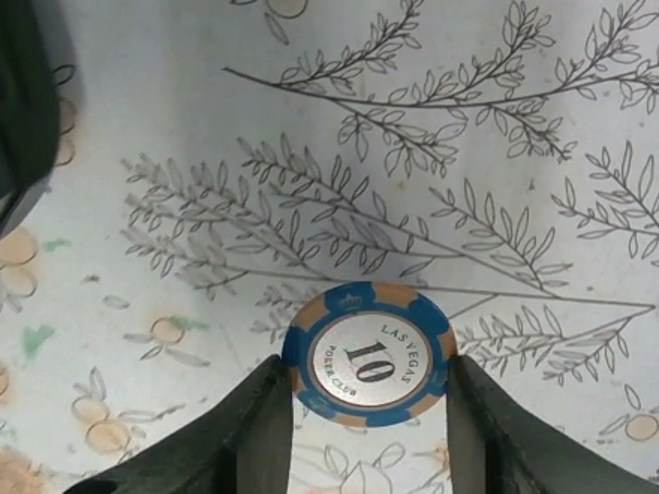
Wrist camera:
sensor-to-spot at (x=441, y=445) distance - 0.180 m
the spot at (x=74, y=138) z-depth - 0.152 m
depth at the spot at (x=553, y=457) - 0.083 m
